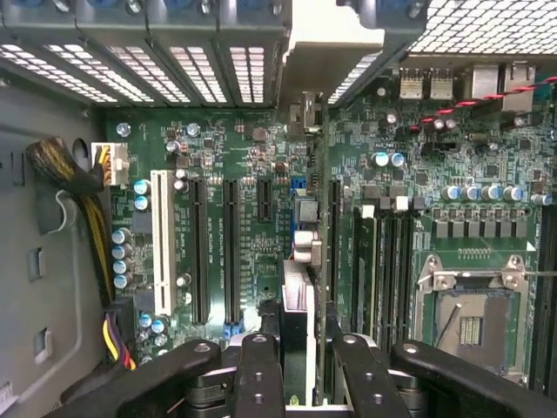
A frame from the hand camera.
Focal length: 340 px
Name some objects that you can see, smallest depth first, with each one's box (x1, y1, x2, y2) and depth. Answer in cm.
- black yellow cable bundle: [26, 138, 114, 307]; 14.0 cm
- white expansion slot: [151, 170, 178, 315]; 19.7 cm
- black expansion slot: [257, 179, 272, 222]; 20.4 cm
- black expansion slot: [223, 179, 241, 323]; 20.6 cm
- black expansion slot: [327, 180, 341, 307]; 20.7 cm
- black expansion slot: [191, 179, 209, 324]; 20.9 cm
- black expansion slot: [394, 212, 414, 342]; 21.3 cm
- black expansion slot: [380, 216, 399, 352]; 21.5 cm
- green motherboard: [107, 98, 554, 383]; 21.9 cm

